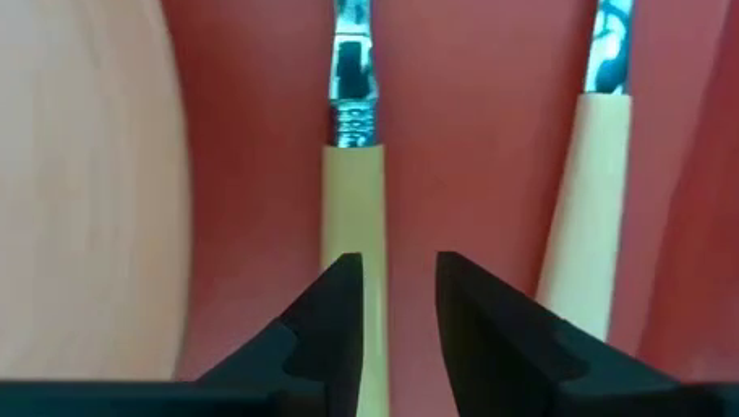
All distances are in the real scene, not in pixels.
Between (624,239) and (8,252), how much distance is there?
14.9 cm

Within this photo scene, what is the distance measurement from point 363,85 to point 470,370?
0.06m

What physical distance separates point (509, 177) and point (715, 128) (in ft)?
0.17

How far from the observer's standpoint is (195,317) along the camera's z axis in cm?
13.5

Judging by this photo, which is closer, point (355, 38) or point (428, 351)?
point (355, 38)

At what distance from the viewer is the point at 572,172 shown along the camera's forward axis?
12.2 cm

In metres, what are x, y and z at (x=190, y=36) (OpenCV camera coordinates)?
(-0.040, -0.038, 0.113)

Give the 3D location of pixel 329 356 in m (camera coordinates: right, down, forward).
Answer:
(-0.005, 0.018, 0.066)

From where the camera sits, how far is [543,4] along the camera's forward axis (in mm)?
117

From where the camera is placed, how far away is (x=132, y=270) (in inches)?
4.75

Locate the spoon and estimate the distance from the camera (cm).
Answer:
(347, 81), 11.1 cm

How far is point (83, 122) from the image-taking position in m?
0.11

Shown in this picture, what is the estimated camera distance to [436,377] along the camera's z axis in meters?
0.14

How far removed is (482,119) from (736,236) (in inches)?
2.69

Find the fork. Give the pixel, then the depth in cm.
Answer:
[603,81], 11.8 cm

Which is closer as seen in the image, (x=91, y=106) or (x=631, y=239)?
(x=91, y=106)

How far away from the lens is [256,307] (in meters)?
0.14

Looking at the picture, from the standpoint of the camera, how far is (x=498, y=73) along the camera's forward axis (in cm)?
12.1
